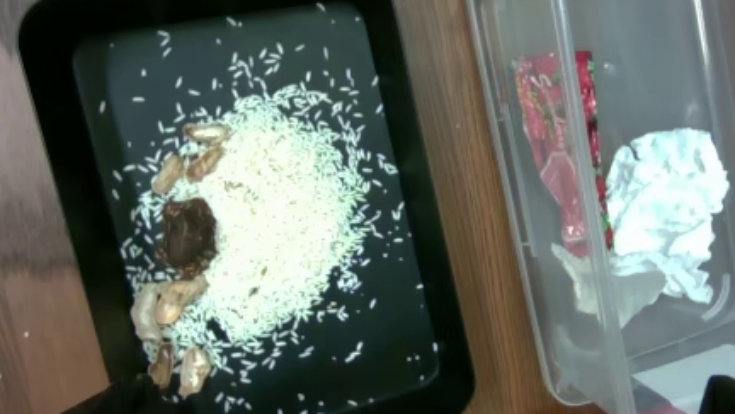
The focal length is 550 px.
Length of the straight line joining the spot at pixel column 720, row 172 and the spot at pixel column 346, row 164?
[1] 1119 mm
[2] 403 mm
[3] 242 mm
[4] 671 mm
[3] 242 mm
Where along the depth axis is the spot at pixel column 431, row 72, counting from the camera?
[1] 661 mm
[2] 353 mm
[2] 353 mm
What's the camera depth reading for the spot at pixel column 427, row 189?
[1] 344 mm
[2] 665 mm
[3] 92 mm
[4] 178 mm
[1] 344 mm
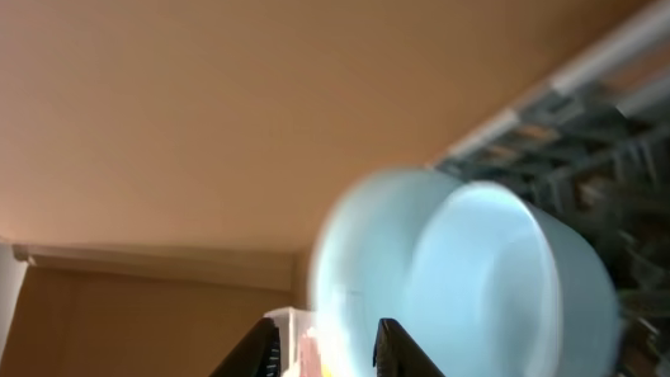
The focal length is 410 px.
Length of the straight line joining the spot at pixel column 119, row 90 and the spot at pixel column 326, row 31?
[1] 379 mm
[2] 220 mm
[2] 220 mm
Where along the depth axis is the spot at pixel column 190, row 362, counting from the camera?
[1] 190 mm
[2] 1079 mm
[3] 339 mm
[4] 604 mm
[2] 1079 mm
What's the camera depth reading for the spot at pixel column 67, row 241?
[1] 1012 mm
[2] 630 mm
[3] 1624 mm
[1] 1012 mm
